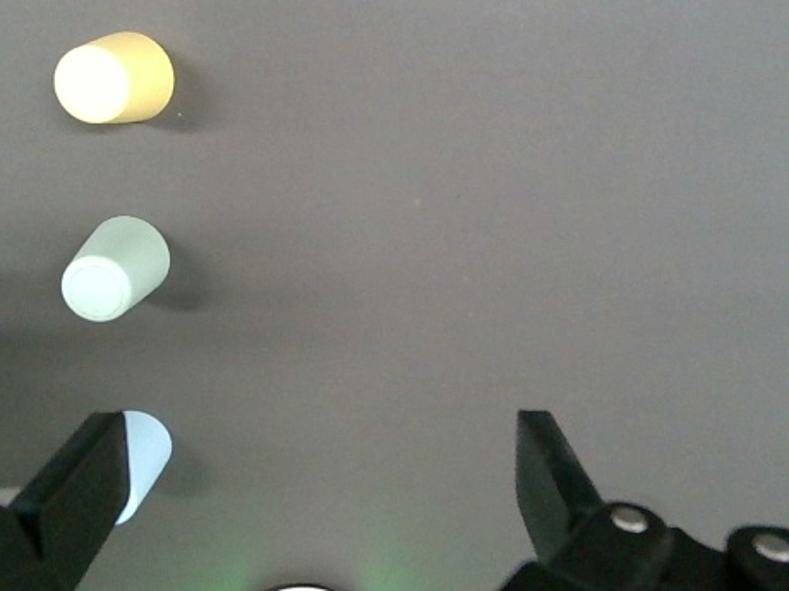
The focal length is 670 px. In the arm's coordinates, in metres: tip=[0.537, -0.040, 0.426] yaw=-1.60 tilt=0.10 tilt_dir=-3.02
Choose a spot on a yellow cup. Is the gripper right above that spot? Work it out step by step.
Yellow cup: pixel (114, 79)
Where the gripper would land: (328, 165)
Error right in the image ≈ -0.154 m
Error up in the image ≈ 0.080 m
Image right, in the arm's axes = (cos(yaw), sin(yaw)) = (cos(-1.60), sin(-1.60)) = (-0.029, -1.000)
Image up, in the arm's axes = (-sin(yaw), cos(yaw)) = (1.000, -0.029)
Move = error right * image right + error up * image up = -0.154 * (-0.029, -1.000) + 0.080 * (1.000, -0.029) = (0.084, 0.152) m
Target = tip + move = (0.537, -0.040) + (0.084, 0.152) = (0.621, 0.112) m
Distance to move = sqrt(0.084^2 + 0.152^2) = 0.174 m
Lined up (within 0.02 m)? 0.174 >= 0.02, so no
